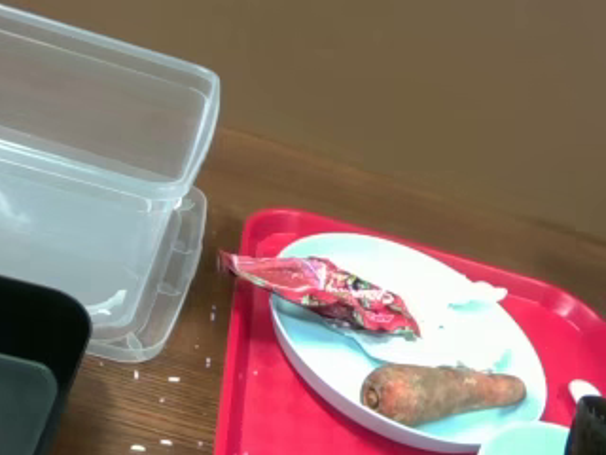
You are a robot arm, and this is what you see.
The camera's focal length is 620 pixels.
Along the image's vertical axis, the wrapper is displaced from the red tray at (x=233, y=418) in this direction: up.
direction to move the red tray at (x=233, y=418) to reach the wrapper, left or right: right
